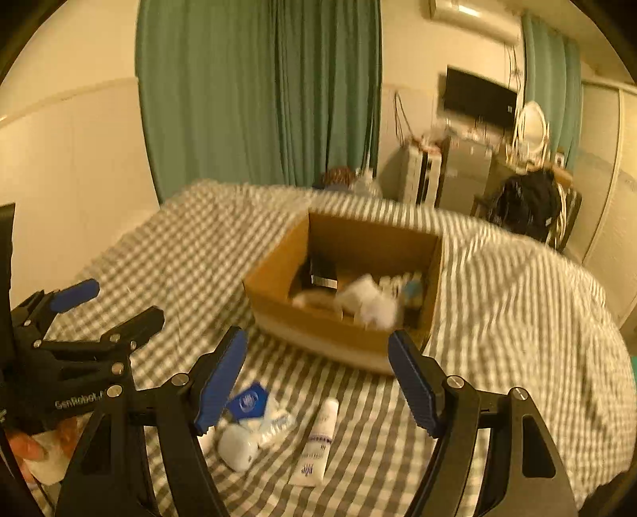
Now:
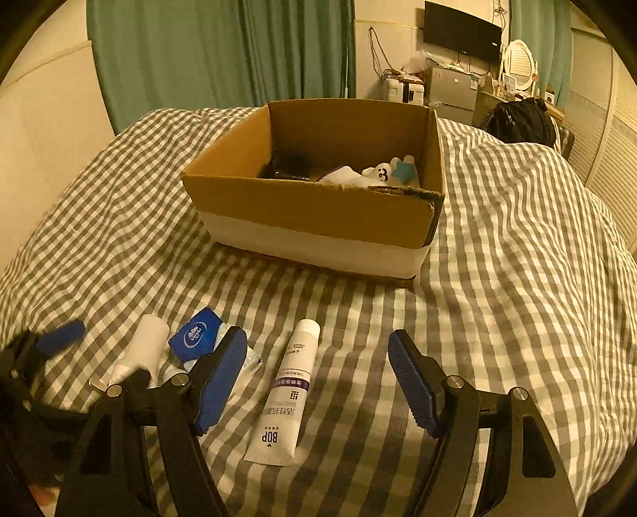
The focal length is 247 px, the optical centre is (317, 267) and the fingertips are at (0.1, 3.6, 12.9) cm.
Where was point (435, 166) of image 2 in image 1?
[433, 293]
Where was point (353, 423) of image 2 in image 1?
[359, 463]
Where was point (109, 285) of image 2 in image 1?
[170, 350]
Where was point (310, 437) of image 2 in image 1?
[332, 470]
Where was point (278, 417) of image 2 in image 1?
[312, 459]
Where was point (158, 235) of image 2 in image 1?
[208, 311]
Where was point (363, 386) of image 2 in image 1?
[365, 444]
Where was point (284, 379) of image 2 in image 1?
[316, 438]
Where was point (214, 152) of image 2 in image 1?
[264, 266]
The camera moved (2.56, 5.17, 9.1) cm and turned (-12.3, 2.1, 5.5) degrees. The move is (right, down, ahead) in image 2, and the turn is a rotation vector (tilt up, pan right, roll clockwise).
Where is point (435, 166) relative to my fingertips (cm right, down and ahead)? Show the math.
In image 1: (433, 293)
Lens distortion: too large to triangulate
Depth by eye ≈ 16.6 cm
Right of the camera ≈ 9.3 cm
Down from the camera ≈ -8.0 cm
From the fingertips = (right, down, depth) - fingertips = (9.3, -8.0, 16.6) - (0.1, 3.6, 12.9) = (9.2, -11.6, 3.7) cm
Is that point where the fingertips would close? no
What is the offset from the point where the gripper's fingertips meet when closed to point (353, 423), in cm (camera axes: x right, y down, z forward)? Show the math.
In image 1: (359, 463)
Lens distortion: too large to triangulate
Depth by eye ≈ 11.0 cm
Right of the camera ≈ 1.9 cm
Down from the camera ≈ 8.3 cm
From the fingertips = (right, down, depth) - fingertips = (1.9, 8.3, 11.0) - (0.1, 3.6, 12.9) = (1.8, 4.7, -1.9) cm
Is that point where the fingertips would close? no
